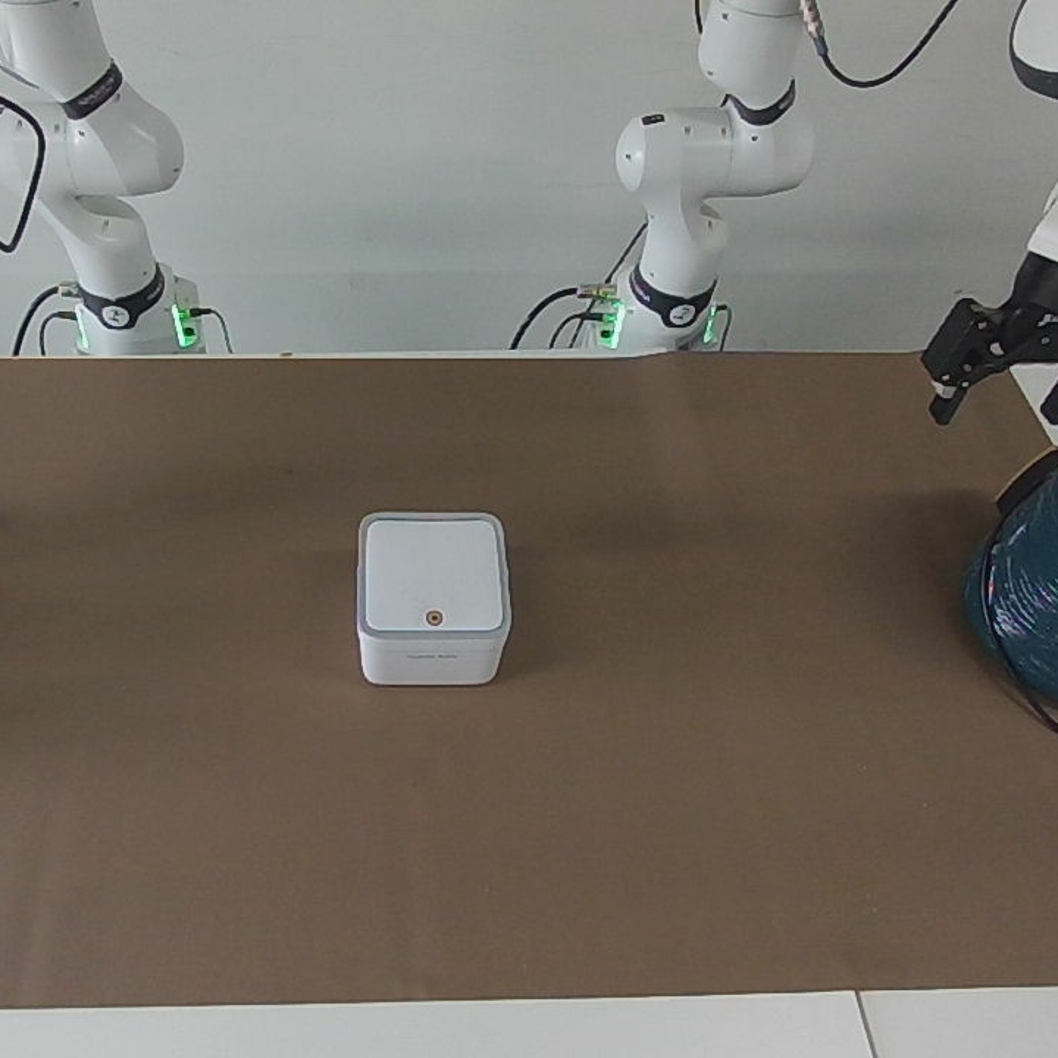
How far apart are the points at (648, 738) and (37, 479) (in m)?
0.777
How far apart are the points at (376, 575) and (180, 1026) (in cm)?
43.1
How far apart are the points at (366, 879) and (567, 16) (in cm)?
137.6
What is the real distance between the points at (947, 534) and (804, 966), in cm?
56.3
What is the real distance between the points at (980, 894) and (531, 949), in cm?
42.9
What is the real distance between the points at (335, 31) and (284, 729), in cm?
117.7
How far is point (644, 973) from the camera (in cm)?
79.6
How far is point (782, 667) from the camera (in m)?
0.973
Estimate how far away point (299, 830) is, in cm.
86.6
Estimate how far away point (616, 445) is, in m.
1.166
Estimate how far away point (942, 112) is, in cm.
166.4
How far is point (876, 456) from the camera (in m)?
1.152
